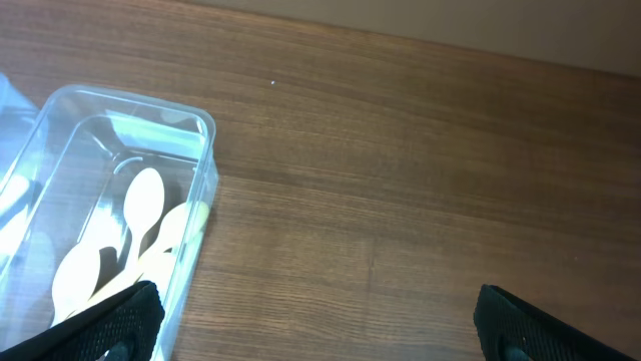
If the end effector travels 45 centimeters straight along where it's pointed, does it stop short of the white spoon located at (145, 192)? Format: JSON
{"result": false}
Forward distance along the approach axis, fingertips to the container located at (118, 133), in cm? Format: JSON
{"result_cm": 23.2}
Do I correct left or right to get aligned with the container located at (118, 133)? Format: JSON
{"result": "left"}
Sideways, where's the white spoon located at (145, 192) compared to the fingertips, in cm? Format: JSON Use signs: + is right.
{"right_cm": -16.9}
